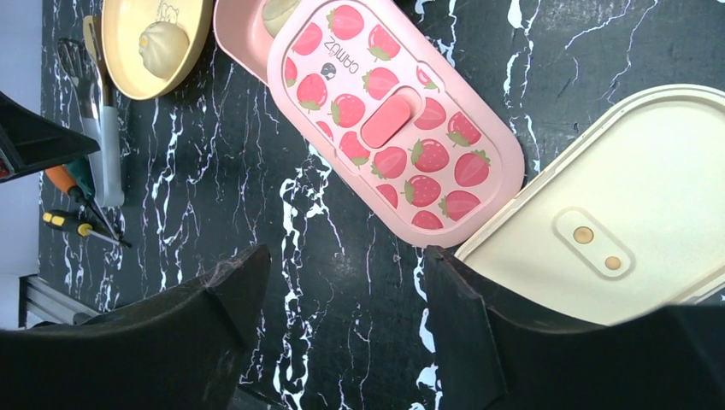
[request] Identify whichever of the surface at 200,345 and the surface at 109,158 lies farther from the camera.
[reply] surface at 109,158
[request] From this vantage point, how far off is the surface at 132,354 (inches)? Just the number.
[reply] 2.4
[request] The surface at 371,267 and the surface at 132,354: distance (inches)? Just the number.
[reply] 9.5
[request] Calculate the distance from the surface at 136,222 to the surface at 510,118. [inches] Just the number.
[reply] 18.2
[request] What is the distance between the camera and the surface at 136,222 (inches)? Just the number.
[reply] 18.7
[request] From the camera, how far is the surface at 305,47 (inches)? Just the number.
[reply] 9.6
